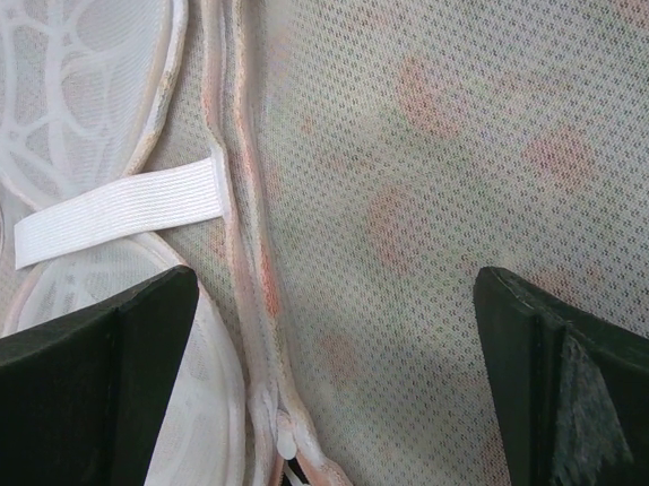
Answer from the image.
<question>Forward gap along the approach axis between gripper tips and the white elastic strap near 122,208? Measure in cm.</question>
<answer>4.1 cm from the fingertips.</answer>
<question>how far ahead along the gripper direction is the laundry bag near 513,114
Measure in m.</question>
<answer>About 0.039 m, forward only.</answer>
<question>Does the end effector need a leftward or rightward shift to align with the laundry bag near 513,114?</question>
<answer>Going by the photo, right.</answer>
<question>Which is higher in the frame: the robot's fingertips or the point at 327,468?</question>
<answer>In the frame, the robot's fingertips appear higher than the point at 327,468.</answer>
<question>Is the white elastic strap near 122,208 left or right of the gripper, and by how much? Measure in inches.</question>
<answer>3.2 in to the left, approximately.</answer>
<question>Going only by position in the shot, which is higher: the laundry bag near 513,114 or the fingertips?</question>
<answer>In the shot, the laundry bag near 513,114 appears higher than the fingertips.</answer>
